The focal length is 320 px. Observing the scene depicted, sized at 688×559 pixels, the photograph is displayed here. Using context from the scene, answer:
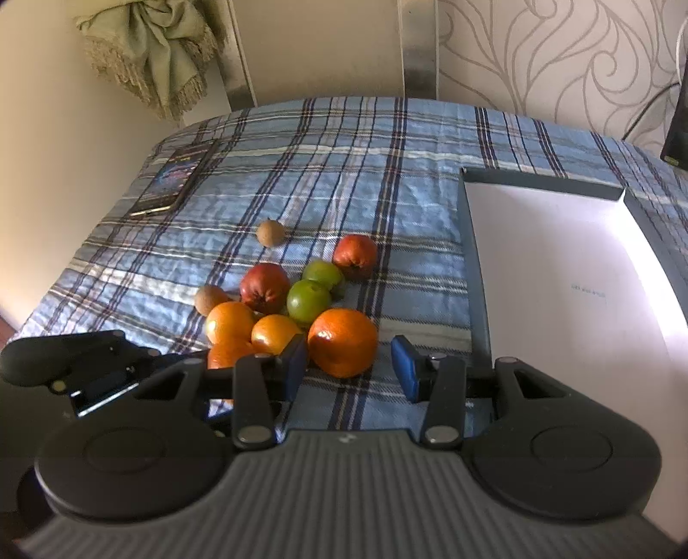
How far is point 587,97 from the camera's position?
0.41 metres

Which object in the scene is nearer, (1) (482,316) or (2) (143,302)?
(1) (482,316)

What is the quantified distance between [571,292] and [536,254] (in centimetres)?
4.3

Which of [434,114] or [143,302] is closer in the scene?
[143,302]

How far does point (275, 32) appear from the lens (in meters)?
0.44

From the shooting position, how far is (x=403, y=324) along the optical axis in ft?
0.67

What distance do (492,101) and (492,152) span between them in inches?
9.77

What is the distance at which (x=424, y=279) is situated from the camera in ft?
0.74

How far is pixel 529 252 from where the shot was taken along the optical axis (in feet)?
0.73

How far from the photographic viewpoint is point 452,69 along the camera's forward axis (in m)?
0.47

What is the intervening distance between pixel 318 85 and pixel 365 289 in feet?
1.45

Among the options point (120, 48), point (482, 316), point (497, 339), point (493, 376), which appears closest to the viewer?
point (493, 376)

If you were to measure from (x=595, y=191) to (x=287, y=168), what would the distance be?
0.33 m

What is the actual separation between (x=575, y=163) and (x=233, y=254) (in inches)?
15.90

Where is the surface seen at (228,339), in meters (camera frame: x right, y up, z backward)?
(-0.070, -0.044, -0.174)

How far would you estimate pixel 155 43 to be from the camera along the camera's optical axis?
367mm

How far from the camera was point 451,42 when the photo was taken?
0.43 metres

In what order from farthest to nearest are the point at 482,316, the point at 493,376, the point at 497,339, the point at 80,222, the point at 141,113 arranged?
1. the point at 141,113
2. the point at 80,222
3. the point at 497,339
4. the point at 482,316
5. the point at 493,376

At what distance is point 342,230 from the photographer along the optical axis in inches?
10.45

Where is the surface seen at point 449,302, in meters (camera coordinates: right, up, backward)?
(0.068, -0.026, -0.210)

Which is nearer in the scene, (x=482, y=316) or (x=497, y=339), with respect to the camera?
(x=482, y=316)

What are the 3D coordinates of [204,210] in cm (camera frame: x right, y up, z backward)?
(-15.5, 5.7, -31.6)

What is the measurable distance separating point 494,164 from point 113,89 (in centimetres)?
64.1
